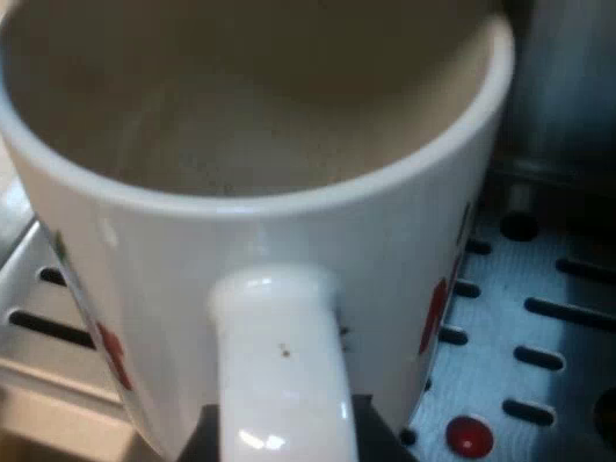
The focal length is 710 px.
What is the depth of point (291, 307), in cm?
9.5
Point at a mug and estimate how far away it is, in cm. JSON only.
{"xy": [248, 139], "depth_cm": 16.8}
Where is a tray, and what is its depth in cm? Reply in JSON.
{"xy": [550, 348], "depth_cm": 18.7}
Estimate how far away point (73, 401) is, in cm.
18.6
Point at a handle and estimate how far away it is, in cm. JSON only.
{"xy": [283, 395], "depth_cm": 8.5}
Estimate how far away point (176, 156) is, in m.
0.163
